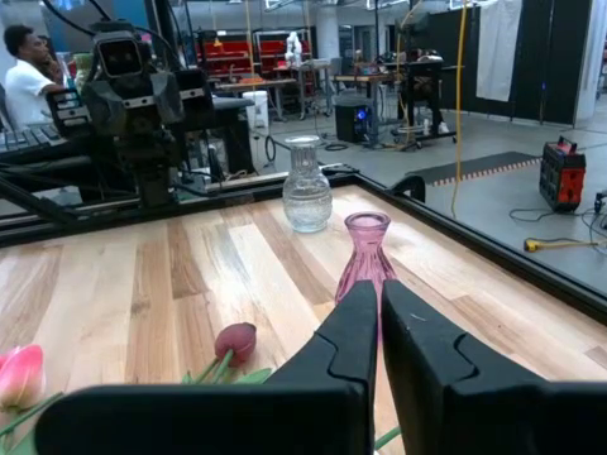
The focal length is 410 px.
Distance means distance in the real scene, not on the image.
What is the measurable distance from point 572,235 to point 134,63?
271.6cm

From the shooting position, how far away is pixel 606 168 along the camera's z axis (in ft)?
11.333

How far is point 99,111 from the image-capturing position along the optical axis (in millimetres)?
501

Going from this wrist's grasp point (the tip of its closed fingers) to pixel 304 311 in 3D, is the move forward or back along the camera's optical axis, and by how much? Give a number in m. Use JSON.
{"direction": "forward", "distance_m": 0.312}

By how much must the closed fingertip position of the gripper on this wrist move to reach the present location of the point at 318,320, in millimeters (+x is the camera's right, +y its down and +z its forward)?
(-5, 72, 295)

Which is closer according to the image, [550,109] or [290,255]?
[290,255]

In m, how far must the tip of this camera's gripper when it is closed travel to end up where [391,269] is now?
0.250

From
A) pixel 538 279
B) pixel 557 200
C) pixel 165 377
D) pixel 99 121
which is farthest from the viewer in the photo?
pixel 557 200

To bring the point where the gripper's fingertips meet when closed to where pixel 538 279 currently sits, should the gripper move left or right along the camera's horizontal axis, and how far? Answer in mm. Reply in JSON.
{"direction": "right", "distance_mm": 229}

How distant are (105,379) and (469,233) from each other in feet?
1.432

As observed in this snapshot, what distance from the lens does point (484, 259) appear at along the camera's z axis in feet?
1.573

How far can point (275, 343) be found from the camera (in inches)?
14.82

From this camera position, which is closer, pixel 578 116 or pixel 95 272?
pixel 95 272

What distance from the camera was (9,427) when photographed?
0.312m

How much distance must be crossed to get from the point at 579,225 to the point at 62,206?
291.8 cm

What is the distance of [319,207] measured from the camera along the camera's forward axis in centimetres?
59.6

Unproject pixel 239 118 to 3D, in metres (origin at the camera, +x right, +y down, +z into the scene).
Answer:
(-0.185, -0.321, 1.225)

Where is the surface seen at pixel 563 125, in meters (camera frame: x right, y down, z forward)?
(3.605, -1.416, 5.368)

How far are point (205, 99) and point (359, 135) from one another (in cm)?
500.7

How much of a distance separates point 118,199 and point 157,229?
0.153 meters

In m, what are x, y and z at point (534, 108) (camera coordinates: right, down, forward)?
(3.322, -1.723, 5.614)

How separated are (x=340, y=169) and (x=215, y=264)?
40.4cm

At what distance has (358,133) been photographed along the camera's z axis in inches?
211.57

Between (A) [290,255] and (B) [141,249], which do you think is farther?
(B) [141,249]

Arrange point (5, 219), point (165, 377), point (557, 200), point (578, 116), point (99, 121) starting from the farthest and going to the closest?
1. point (578, 116)
2. point (557, 200)
3. point (5, 219)
4. point (99, 121)
5. point (165, 377)

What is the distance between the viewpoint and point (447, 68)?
499.0 cm

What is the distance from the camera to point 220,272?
0.521 meters
